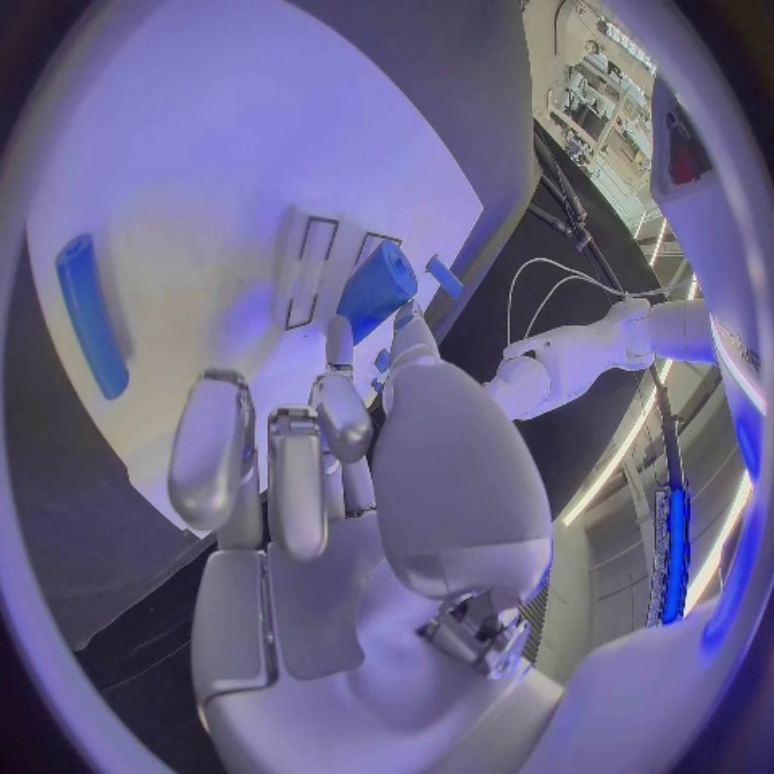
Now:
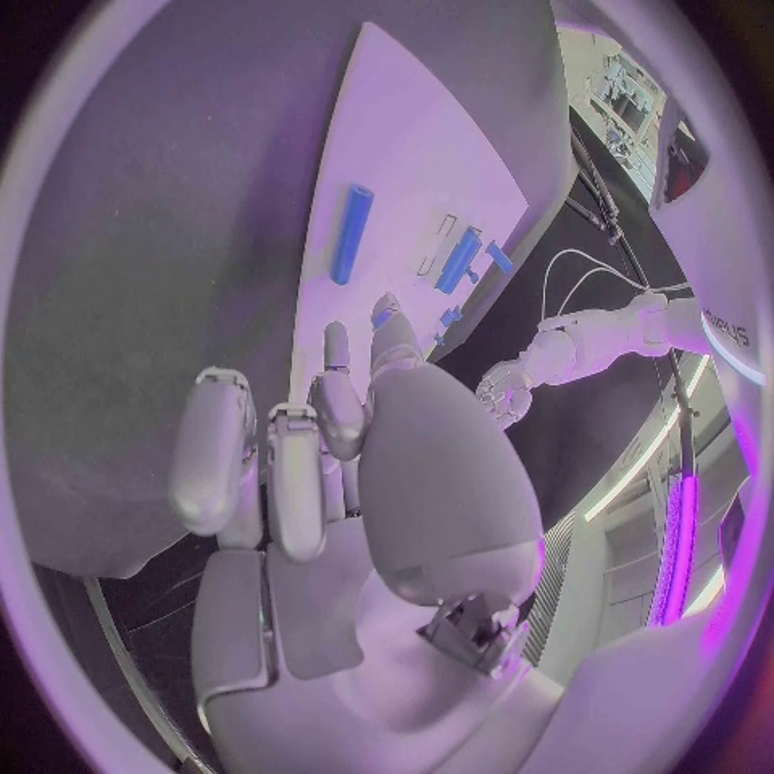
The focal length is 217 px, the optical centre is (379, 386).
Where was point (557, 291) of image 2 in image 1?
[523, 308]
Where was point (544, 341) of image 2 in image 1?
[511, 371]
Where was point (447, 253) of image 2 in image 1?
[340, 288]
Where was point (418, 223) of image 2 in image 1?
[259, 250]
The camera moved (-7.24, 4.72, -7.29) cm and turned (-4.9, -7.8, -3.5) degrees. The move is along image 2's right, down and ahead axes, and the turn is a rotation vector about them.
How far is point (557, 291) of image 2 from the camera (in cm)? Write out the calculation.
Match in image 1: (523, 308)
Lens distortion: too large to triangulate
Depth ≈ 59.6 cm
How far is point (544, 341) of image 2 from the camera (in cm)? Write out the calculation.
Match in image 1: (511, 371)
Lens distortion: too large to triangulate
Depth ≈ 36.5 cm
